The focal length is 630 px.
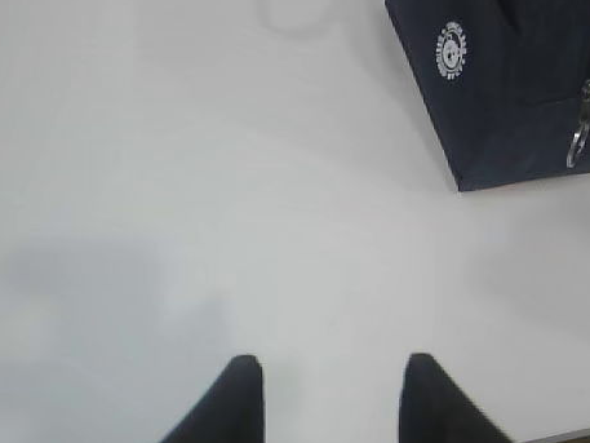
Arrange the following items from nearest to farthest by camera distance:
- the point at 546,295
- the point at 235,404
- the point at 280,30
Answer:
the point at 235,404 → the point at 546,295 → the point at 280,30

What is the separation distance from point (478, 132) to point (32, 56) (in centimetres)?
37.7

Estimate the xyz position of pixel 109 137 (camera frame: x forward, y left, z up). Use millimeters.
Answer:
(490, 141, 64)

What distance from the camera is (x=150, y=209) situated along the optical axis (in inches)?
17.73

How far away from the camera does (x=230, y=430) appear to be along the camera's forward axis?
88 millimetres

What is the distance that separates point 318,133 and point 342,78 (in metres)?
0.059

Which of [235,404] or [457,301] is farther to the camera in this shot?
[457,301]

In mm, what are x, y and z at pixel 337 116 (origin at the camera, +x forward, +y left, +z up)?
(483, -32, 79)

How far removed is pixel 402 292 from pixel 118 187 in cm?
21.7

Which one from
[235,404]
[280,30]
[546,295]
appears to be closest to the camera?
[235,404]

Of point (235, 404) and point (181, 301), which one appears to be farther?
point (181, 301)

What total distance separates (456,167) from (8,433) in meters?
0.322

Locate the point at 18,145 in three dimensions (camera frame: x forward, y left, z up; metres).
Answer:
(0.495, 0.209, 0.058)

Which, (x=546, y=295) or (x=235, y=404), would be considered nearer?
(x=235, y=404)

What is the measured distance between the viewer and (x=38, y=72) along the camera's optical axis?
1.759ft

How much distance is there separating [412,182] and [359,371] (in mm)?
143

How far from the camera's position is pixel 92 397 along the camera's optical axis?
0.379 m

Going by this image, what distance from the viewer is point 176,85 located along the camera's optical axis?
1.689 feet

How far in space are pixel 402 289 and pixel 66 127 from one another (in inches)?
11.35

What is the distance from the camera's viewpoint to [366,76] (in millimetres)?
502

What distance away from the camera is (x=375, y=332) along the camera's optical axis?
15.10 inches

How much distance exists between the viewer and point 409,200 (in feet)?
1.424

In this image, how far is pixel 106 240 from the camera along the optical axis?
43.9cm
